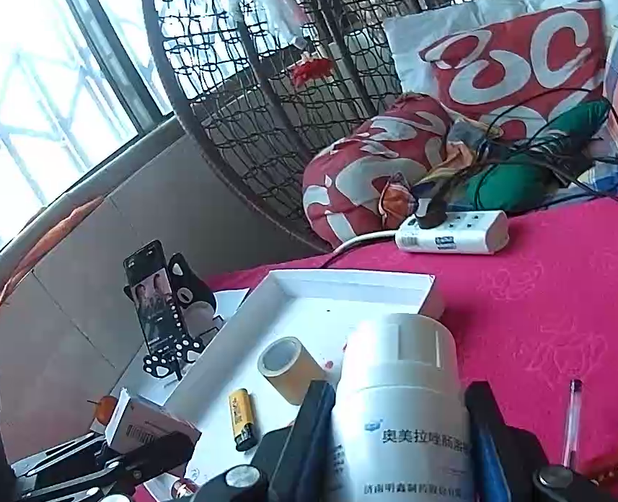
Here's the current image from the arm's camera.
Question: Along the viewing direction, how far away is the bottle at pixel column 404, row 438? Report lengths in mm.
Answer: About 85 millimetres from the camera.

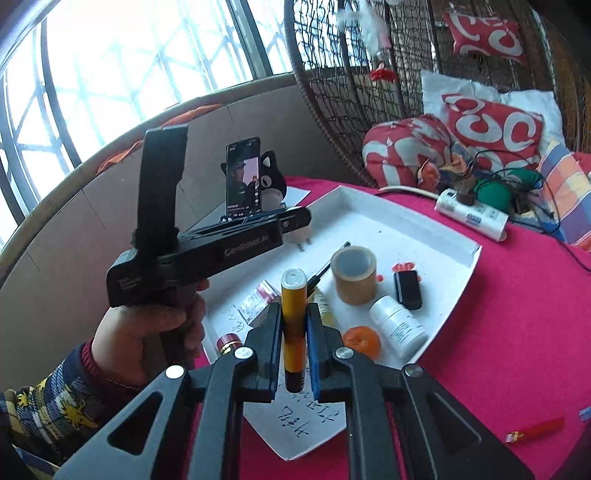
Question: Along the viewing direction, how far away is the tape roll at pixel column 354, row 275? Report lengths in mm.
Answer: About 241 millimetres from the camera.

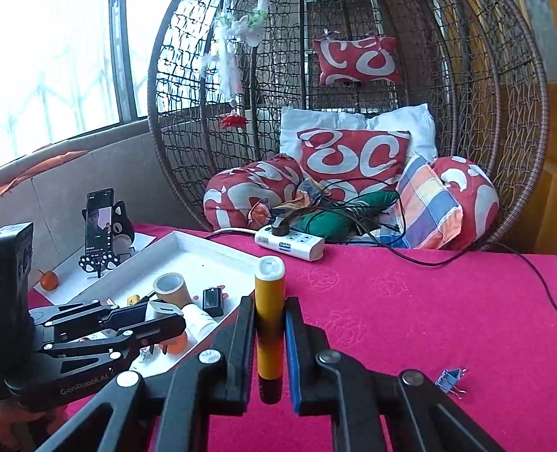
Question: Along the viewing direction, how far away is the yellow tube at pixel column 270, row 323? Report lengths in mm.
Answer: About 104 millimetres from the camera.

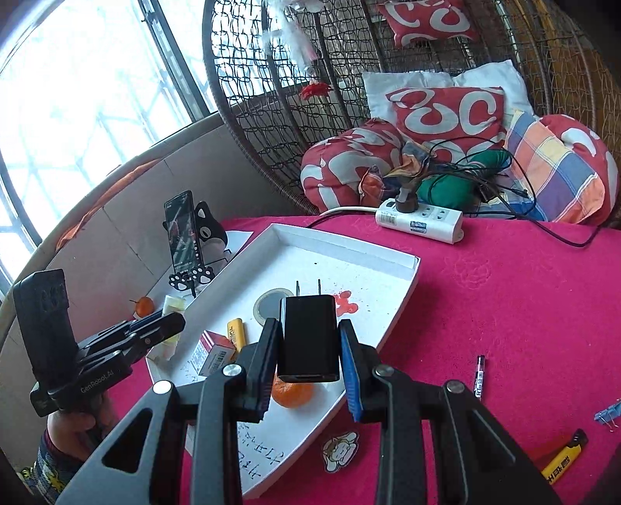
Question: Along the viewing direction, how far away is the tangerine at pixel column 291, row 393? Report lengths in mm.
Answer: About 193 millimetres from the camera.

